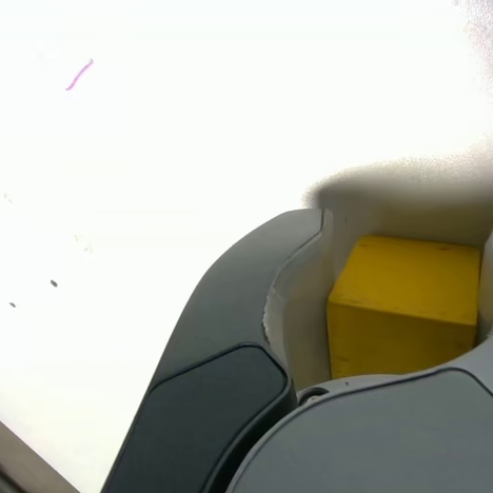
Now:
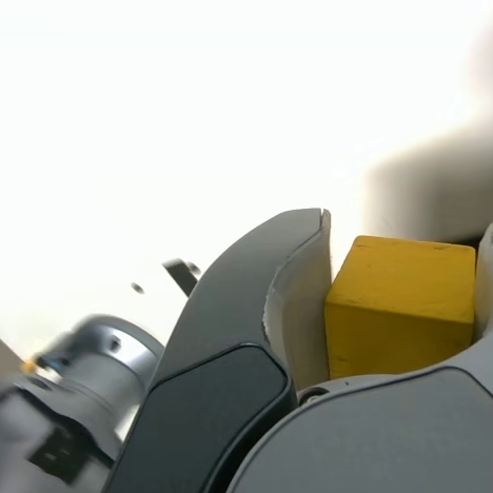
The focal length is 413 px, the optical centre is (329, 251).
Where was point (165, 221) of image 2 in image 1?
out of view
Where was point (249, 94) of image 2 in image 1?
out of view
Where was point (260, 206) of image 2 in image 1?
out of view
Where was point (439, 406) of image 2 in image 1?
on the gripper
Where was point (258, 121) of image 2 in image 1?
out of view
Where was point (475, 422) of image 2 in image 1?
on the gripper
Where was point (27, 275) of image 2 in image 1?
out of view
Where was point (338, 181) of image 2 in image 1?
out of view
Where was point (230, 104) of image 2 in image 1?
out of view
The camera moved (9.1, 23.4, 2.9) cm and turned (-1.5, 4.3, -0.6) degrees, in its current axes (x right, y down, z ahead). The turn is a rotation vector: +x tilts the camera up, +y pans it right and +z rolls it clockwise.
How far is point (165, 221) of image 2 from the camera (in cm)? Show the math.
In image 1: out of view, so can't triangulate
Depth ~ 27.6 cm
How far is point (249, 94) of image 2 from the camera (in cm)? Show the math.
In image 1: out of view, so can't triangulate
Depth ~ 21.2 cm
